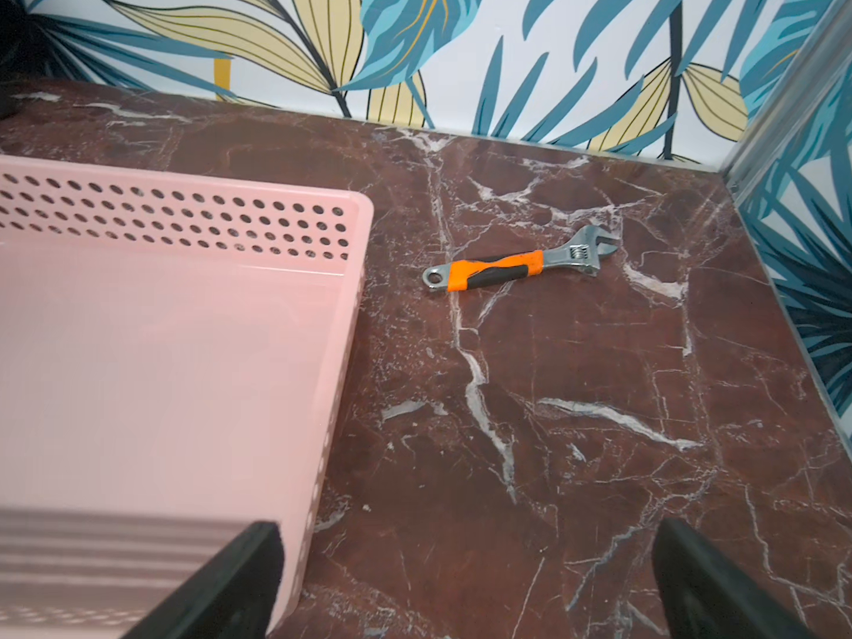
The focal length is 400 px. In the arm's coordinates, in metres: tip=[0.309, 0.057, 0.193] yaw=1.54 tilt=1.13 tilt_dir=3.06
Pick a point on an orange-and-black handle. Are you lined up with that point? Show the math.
Orange-and-black handle: at (462, 274)
Going straight down, the gripper lands at: (433, 601)
Gap right in the picture: about 0.010 m
Gap up in the picture: about 0.228 m
Picture right, in the arm's axes = (cos(yaw), sin(yaw)) = (cos(1.54), sin(1.54)) = (0.031, 1.000)
Picture up, in the arm's axes = (-sin(yaw), cos(yaw)) = (-1.000, 0.031)
Move = gap right * picture right + gap up * picture up = 0.010 * (0.031, 1.000) + 0.228 * (-1.000, 0.031) = (-0.228, 0.017) m
New position = tip + move = (0.309, 0.057) + (-0.228, 0.017) = (0.081, 0.074) m
Length of the move = sqrt((-0.228)^2 + 0.017^2) = 0.229 m
Lined up (within 0.02 m)? 0.229 >= 0.02, so no
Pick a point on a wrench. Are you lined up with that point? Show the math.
Wrench: at (591, 245)
Going straight down, the gripper lands at: (433, 601)
Gap right in the picture: about 0.139 m
Gap up in the picture: about 0.280 m
Picture right, in the arm's axes = (cos(yaw), sin(yaw)) = (cos(1.54), sin(1.54)) = (0.031, 1.000)
Picture up, in the arm's axes = (-sin(yaw), cos(yaw)) = (-1.000, 0.031)
Move = gap right * picture right + gap up * picture up = 0.139 * (0.031, 1.000) + 0.280 * (-1.000, 0.031) = (-0.276, 0.148) m
New position = tip + move = (0.309, 0.057) + (-0.276, 0.148) = (0.033, 0.205) m
Length of the move = sqrt((-0.276)^2 + 0.148^2) = 0.313 m
Lined up (within 0.02 m)? 0.313 >= 0.02, so no
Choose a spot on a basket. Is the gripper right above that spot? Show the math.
Basket: at (133, 309)
Going straight down, the gripper lands at: (433, 601)
Gap right in the picture: about -0.253 m
Gap up in the picture: about 0.175 m
Picture right, in the arm's axes = (cos(yaw), sin(yaw)) = (cos(1.54), sin(1.54)) = (0.031, 1.000)
Picture up, in the arm's axes = (-sin(yaw), cos(yaw)) = (-1.000, 0.031)
Move = gap right * picture right + gap up * picture up = -0.253 * (0.031, 1.000) + 0.175 * (-1.000, 0.031) = (-0.183, -0.248) m
New position = tip + move = (0.309, 0.057) + (-0.183, -0.248) = (0.126, -0.191) m
Length of the move = sqrt((-0.183)^2 + (-0.248)^2) = 0.308 m
Lined up (within 0.02 m)? 0.308 >= 0.02, so no
